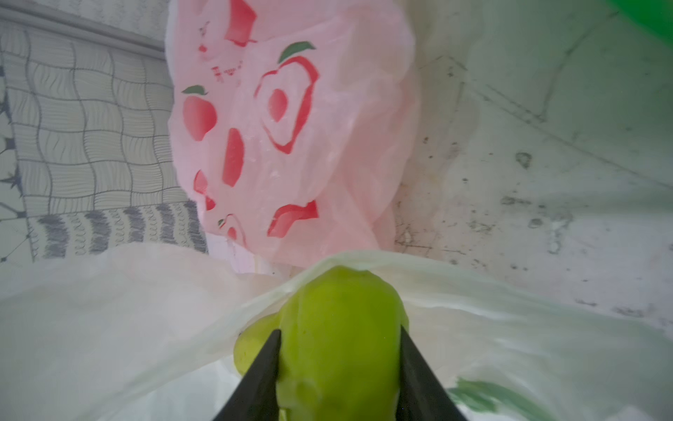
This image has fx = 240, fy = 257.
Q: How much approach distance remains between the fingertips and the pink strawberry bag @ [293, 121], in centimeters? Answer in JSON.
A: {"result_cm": 12}
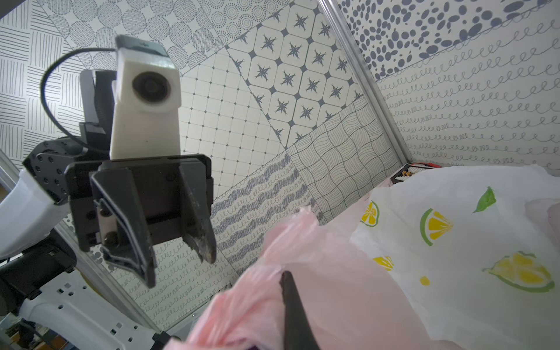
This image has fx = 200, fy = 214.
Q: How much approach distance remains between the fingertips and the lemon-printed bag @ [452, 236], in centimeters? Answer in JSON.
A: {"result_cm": 20}
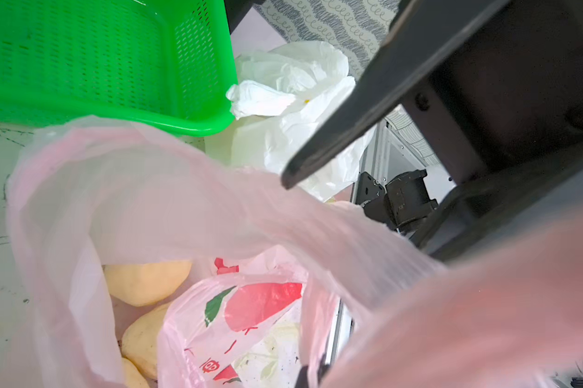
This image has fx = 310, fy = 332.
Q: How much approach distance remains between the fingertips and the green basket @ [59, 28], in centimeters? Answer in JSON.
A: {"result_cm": 33}
